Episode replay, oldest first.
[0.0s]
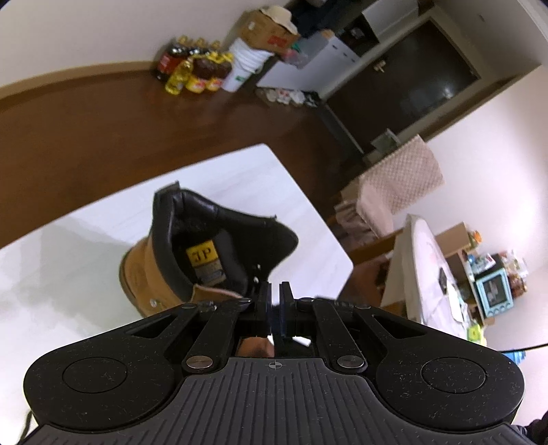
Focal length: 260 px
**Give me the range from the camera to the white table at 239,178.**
Roughly 54.3 centimeters.

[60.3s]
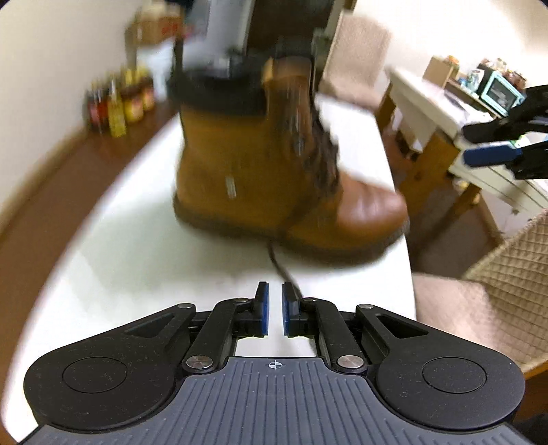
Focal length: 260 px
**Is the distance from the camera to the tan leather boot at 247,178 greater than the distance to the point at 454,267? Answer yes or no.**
No.

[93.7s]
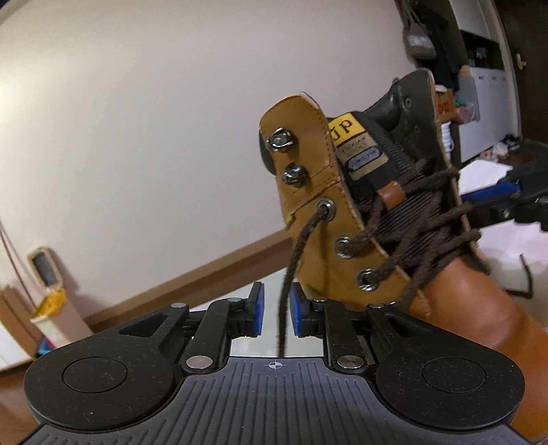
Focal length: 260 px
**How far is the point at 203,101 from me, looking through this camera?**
Roughly 124.0 centimeters.

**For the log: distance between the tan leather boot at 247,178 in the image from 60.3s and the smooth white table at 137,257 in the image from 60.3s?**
Roughly 13.9 centimeters.

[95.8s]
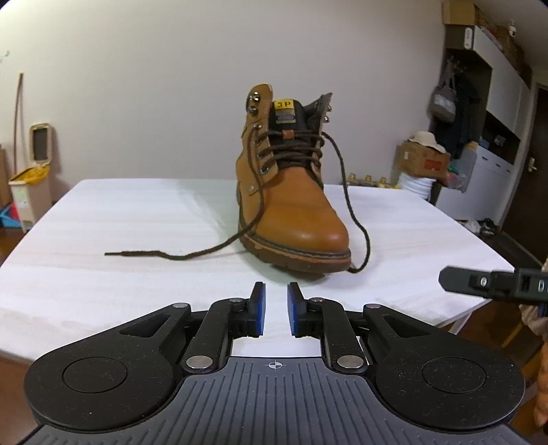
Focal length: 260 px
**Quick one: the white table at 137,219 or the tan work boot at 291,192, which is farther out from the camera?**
The white table.

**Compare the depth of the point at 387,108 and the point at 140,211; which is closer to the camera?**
The point at 140,211.

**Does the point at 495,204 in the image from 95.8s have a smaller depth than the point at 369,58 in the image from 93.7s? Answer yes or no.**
No.

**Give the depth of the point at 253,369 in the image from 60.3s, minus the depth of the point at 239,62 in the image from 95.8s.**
-127.1 centimeters.

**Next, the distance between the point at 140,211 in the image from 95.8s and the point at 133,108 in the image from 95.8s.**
Roughly 136.0 centimeters.

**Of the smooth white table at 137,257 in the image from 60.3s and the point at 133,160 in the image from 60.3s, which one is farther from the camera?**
The point at 133,160 in the image from 60.3s.

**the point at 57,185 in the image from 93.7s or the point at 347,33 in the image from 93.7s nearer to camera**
The point at 57,185 in the image from 93.7s.

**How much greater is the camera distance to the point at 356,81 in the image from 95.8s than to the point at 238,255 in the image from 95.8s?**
Roughly 129.5 centimeters.

